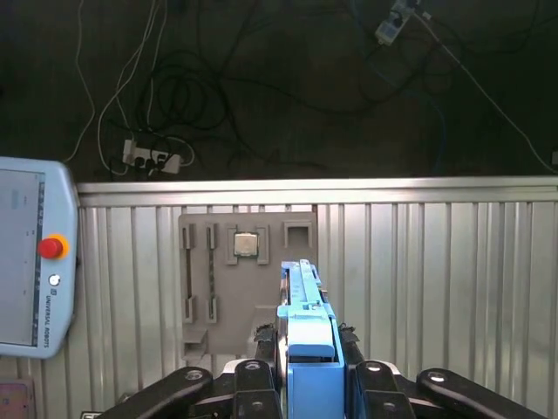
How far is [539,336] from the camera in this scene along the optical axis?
51.6cm

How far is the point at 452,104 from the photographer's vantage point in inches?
50.75

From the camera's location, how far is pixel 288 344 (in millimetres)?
129

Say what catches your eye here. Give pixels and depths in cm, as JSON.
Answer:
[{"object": "chip", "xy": [246, 244], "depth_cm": 50.3}, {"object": "power strip", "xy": [154, 155], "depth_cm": 133.8}, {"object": "grey fixture plate", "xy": [248, 280], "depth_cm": 51.9}, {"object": "ribbed metal table", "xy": [437, 262], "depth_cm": 51.4}, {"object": "disk", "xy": [308, 319], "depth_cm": 14.3}, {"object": "teach pendant", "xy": [30, 262], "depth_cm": 50.4}]

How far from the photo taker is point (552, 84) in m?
1.271

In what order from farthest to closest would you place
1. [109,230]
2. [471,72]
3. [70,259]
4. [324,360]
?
[471,72] > [109,230] > [70,259] > [324,360]

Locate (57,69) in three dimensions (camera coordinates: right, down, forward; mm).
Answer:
(-887, -577, 1365)

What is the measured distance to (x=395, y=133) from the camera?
130.6cm

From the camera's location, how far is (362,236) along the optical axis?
0.517m

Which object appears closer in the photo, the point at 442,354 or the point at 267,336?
the point at 267,336

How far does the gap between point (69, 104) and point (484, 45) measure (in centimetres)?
161.8

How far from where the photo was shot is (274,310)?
1.696 ft

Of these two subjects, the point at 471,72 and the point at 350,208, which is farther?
the point at 471,72

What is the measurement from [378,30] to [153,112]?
0.914 m

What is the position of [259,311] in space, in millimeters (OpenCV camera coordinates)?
(-29, 147, 520)

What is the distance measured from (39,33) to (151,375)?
1477 millimetres

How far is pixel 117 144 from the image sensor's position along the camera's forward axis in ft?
4.478

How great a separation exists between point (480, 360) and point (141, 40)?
1.473m
